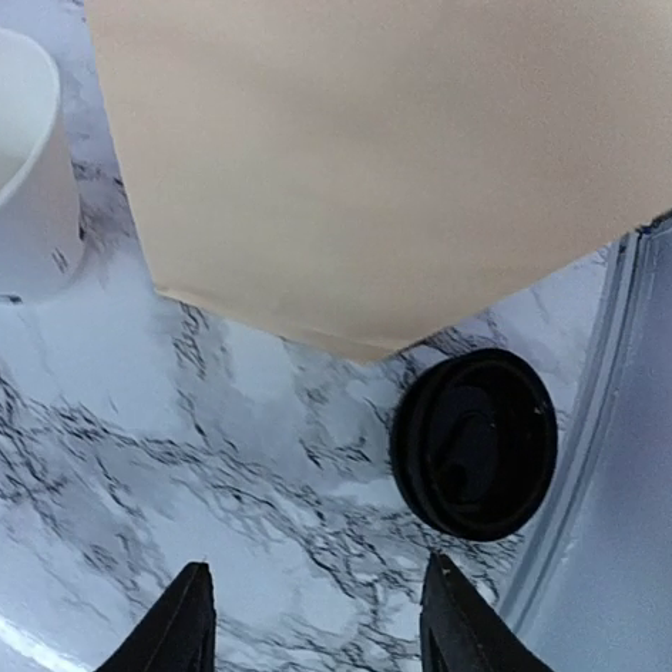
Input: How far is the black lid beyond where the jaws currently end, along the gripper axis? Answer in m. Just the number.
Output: 0.120
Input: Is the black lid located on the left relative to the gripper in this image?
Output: no
